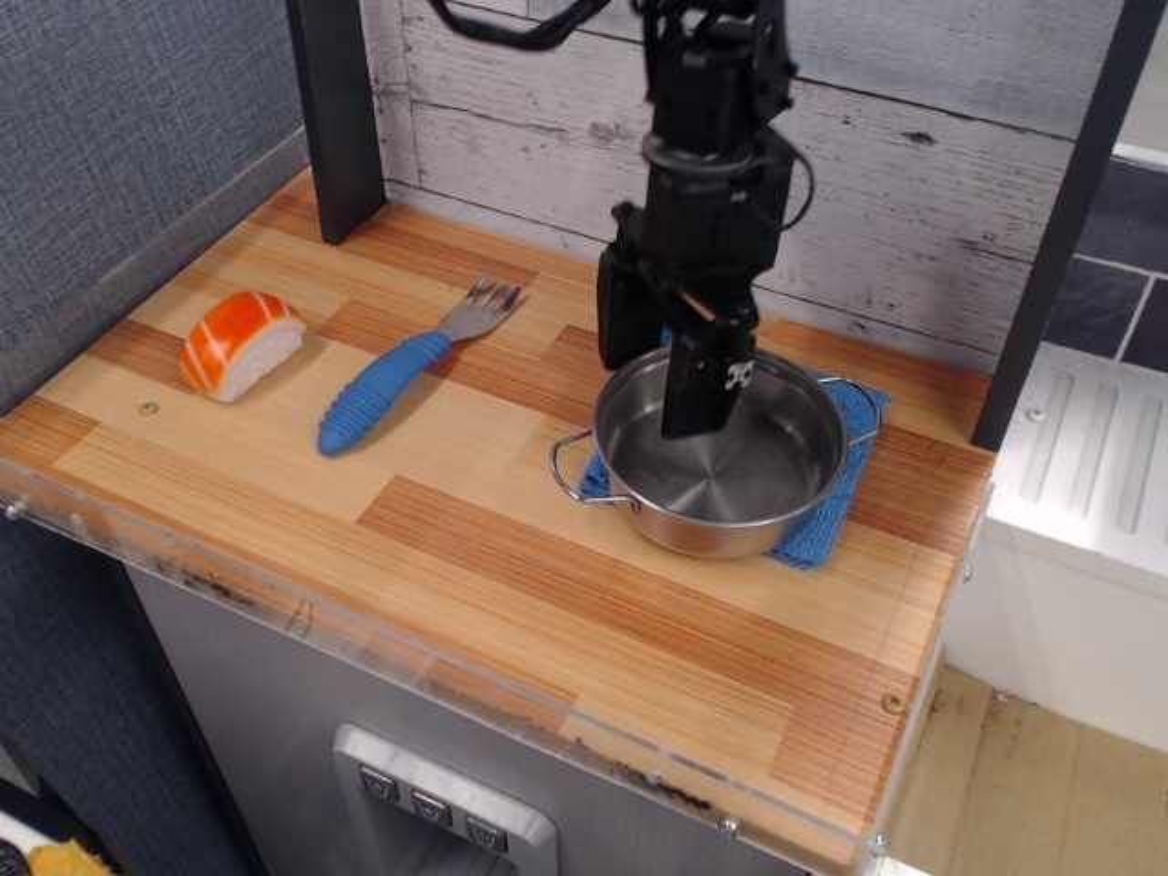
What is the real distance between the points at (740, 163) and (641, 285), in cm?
7.6
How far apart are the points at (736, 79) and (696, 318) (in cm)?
9.1
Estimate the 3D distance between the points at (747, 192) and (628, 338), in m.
0.094
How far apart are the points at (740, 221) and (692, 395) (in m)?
0.066
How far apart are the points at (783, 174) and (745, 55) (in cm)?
4.9
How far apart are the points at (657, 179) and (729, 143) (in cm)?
3.1
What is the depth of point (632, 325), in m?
0.473
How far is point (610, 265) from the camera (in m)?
0.454
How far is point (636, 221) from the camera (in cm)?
44.8
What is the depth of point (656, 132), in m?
0.394
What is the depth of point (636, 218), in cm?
45.1
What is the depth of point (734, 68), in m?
0.370
